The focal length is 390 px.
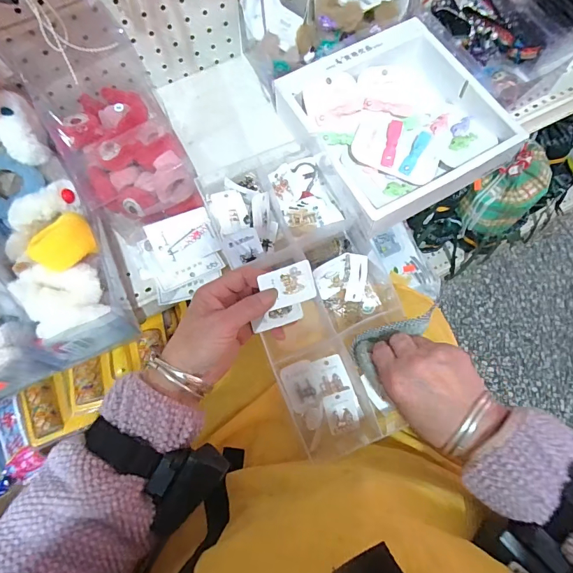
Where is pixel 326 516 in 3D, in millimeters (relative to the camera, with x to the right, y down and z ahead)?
(28, 159, 268)

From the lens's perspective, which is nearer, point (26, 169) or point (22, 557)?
point (22, 557)

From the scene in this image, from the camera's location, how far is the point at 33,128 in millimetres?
436

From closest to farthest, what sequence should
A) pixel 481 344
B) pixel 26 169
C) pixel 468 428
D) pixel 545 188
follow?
pixel 468 428, pixel 26 169, pixel 545 188, pixel 481 344

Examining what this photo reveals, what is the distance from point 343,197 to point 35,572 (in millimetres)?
451

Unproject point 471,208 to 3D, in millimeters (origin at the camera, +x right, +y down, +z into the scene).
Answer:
(384, -162, 808)

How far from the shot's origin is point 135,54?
504 millimetres

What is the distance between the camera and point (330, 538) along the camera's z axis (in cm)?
24.5

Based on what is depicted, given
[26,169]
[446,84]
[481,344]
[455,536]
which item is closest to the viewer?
[455,536]

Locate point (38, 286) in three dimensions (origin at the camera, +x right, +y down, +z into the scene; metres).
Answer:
(-0.250, 0.000, 0.392)

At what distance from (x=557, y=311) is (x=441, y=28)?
85.8 centimetres

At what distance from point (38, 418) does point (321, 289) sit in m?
0.58

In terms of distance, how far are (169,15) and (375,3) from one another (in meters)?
0.27

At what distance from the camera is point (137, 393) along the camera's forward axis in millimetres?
312

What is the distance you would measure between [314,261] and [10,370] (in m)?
0.34

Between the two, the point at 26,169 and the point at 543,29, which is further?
the point at 543,29

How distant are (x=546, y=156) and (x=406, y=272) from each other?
359 mm

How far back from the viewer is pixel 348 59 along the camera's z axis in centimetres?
50.0

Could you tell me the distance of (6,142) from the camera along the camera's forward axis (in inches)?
16.73

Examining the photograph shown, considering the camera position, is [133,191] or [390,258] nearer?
[133,191]

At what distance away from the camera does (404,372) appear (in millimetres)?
335

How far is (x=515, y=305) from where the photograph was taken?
1066 mm

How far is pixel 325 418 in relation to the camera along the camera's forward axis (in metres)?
0.45
